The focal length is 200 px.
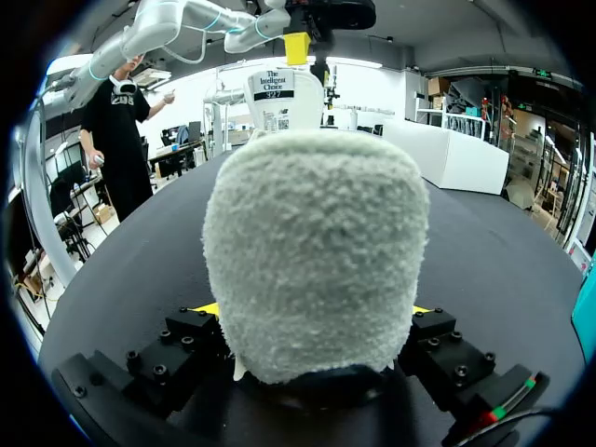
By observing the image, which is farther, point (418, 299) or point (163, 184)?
point (163, 184)

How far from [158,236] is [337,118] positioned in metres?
3.932

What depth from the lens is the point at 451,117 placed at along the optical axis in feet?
8.309

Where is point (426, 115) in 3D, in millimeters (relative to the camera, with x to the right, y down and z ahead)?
(2811, -2793, 3574)

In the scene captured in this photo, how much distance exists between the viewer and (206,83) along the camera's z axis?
10.109ft

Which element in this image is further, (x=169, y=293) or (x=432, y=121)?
(x=432, y=121)

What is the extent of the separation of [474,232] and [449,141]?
0.735ft

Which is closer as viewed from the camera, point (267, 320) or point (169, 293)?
point (267, 320)

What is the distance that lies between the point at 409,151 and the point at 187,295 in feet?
1.958

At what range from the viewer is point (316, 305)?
0.048 m

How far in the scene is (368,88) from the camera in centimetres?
339.3

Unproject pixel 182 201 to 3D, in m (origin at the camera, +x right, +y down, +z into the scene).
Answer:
(-0.244, -0.052, 0.307)

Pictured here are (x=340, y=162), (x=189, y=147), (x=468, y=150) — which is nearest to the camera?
(x=340, y=162)

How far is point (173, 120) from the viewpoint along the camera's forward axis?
3.245 m

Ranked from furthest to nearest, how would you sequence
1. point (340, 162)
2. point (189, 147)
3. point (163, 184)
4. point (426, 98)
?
point (426, 98) > point (163, 184) > point (189, 147) > point (340, 162)

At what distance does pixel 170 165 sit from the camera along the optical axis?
313.3 cm

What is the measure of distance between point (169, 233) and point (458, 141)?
569 millimetres

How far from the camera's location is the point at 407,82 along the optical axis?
329.8cm

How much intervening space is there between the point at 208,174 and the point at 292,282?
52.3cm

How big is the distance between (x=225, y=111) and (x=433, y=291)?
2.200 m

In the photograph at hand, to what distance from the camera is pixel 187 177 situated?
460mm

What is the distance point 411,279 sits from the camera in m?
0.053

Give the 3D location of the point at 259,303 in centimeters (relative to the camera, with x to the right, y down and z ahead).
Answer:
(-1.5, 2.0, 5.0)
